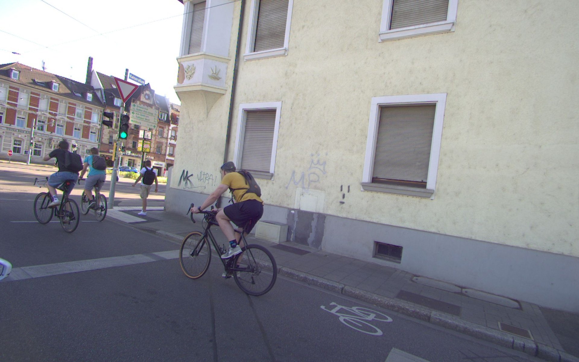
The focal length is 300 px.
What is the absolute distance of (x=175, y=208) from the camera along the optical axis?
33.0ft

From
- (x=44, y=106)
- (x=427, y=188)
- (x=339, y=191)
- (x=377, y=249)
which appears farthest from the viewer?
(x=44, y=106)

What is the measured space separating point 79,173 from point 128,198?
29.2ft

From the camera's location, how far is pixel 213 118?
943 cm

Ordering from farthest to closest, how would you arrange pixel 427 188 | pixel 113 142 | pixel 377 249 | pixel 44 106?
pixel 113 142 → pixel 44 106 → pixel 377 249 → pixel 427 188

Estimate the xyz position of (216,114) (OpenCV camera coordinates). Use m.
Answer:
(-2.35, -2.25, 9.40)

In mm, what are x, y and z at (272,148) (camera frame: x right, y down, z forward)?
(-506, -1085, 8266)

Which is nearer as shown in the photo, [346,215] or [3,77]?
[346,215]

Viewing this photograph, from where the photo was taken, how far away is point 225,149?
9148 millimetres

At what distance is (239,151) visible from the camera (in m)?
8.89

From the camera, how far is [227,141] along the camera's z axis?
8922mm

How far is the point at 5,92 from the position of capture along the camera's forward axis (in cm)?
4325

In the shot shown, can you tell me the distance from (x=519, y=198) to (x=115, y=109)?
212ft

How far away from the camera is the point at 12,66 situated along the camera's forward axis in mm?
46446

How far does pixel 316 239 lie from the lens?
7.29 metres

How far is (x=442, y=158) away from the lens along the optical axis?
237 inches

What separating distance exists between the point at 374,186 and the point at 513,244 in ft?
8.80

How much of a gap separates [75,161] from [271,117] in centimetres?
477

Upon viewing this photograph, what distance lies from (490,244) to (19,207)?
11.6 metres

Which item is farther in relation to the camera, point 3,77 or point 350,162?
point 3,77

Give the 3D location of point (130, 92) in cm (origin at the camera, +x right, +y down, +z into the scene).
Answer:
(-550, -318, 1023)

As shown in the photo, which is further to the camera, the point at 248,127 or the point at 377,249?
the point at 248,127

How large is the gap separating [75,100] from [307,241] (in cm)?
5844
